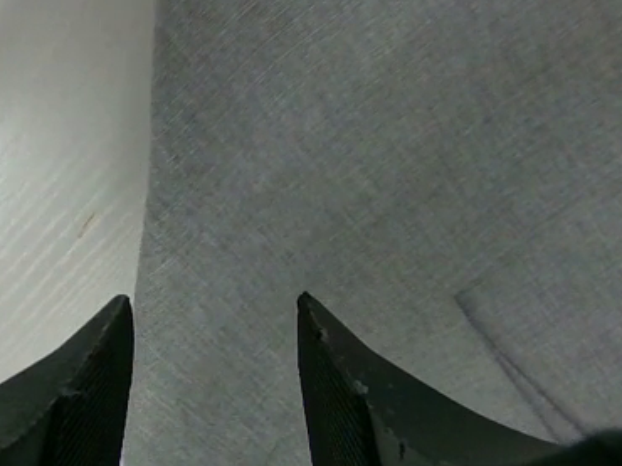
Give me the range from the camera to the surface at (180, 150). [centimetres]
Around 18.2 cm.
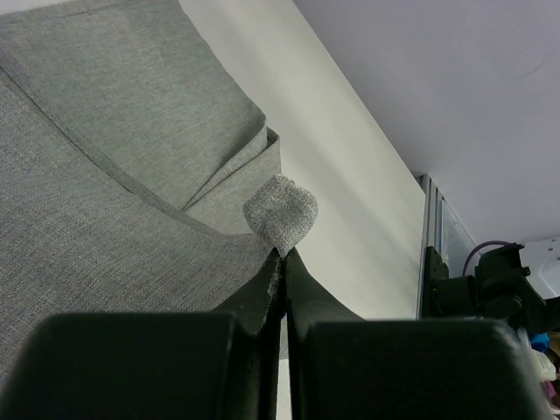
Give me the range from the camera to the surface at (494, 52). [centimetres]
Around 56.3 cm.
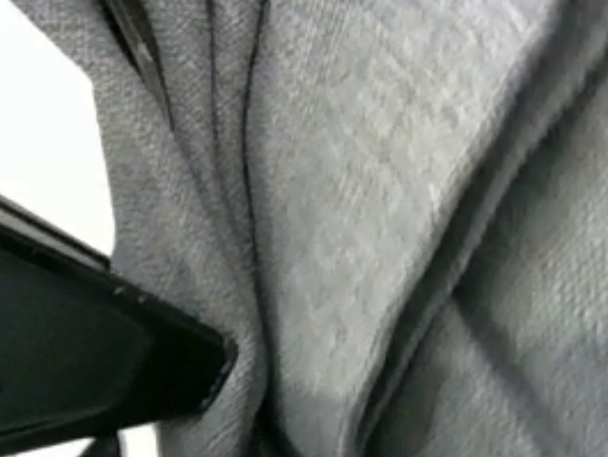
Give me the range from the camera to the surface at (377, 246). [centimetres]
Around 11.7 cm.
